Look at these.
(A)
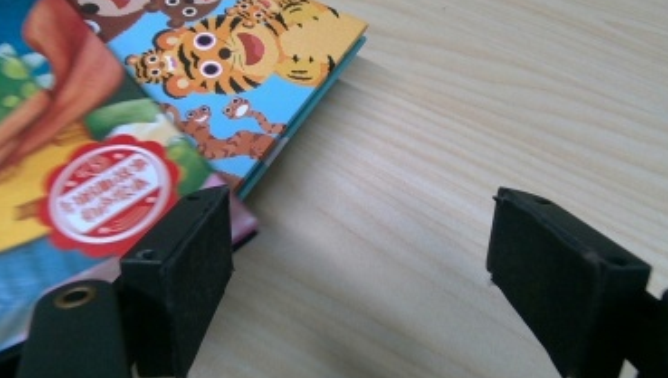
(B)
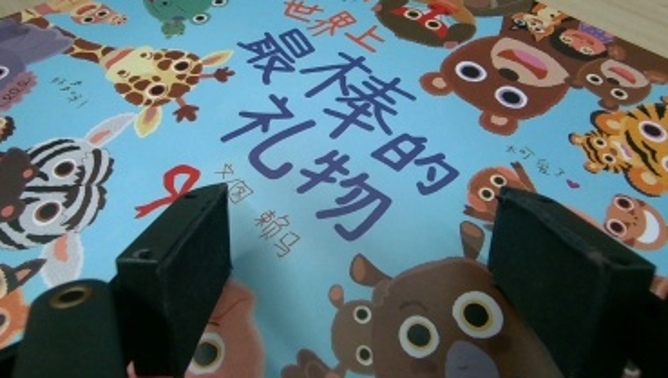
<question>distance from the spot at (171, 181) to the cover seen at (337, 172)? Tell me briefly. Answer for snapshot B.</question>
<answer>Straight line: 5.1 cm.</answer>
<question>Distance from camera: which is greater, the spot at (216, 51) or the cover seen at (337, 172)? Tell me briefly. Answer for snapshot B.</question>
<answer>Farther: the spot at (216, 51)</answer>
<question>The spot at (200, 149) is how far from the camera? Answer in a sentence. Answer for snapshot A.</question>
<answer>I'd estimate 12.4 cm.</answer>
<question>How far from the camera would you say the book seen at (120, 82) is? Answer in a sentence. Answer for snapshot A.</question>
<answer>The depth is 13.2 cm.</answer>
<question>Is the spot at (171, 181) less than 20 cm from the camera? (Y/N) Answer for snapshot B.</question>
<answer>Y.</answer>
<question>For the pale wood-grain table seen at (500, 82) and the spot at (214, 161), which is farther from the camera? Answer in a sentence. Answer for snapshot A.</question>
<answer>The pale wood-grain table seen at (500, 82) lies farther out.</answer>
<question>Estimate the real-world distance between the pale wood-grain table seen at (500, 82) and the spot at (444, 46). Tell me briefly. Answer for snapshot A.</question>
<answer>Around 3.3 cm, point to point.</answer>
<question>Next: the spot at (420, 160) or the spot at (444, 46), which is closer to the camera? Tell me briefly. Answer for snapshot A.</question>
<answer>The spot at (420, 160), I think.</answer>
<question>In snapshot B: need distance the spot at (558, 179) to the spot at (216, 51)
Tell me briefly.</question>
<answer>About 13.1 cm apart.</answer>
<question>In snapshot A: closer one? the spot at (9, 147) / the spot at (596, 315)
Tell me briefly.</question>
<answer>The spot at (596, 315), it seems.</answer>
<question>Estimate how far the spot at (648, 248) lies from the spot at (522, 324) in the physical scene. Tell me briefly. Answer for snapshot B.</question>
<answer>Roughly 4.5 cm.</answer>
